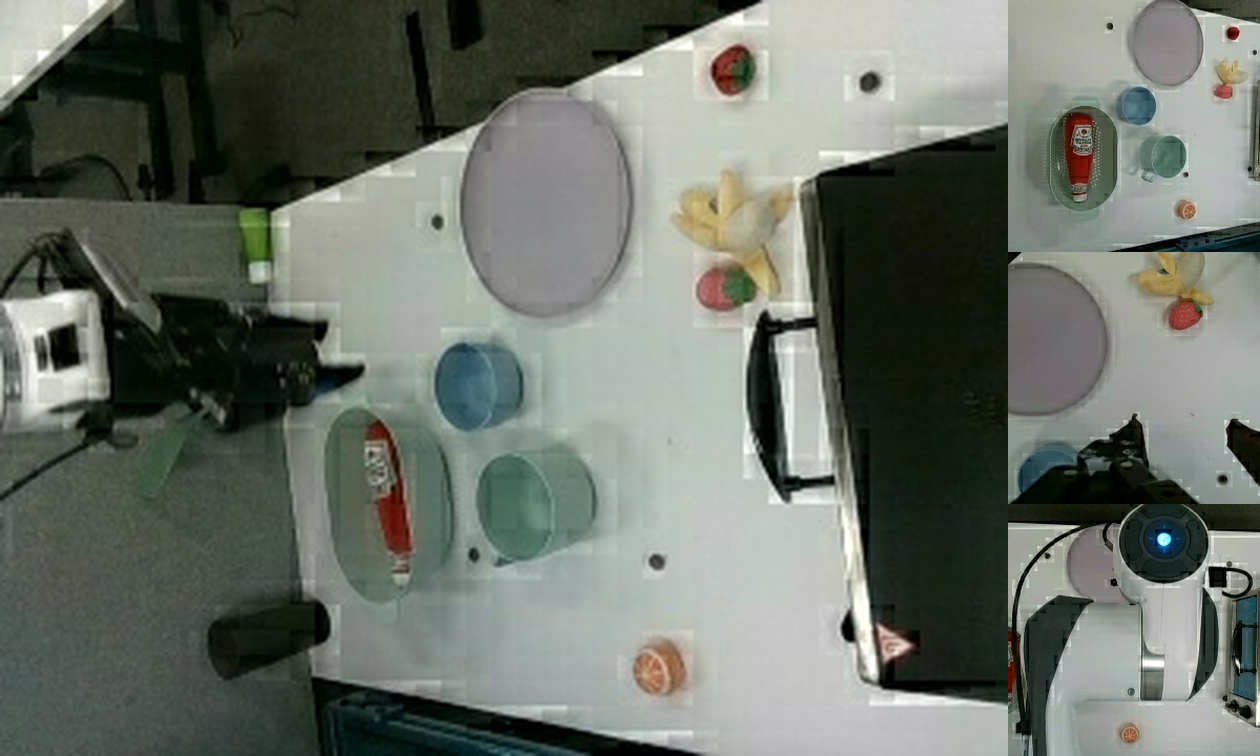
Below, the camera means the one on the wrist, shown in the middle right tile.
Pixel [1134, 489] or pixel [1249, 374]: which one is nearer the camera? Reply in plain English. Pixel [1134, 489] sits closer.
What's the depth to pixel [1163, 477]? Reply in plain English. 0.547 m.
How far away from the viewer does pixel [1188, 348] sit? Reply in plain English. About 0.552 m.
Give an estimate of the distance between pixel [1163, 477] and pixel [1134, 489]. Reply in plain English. Looks like 0.481 m.
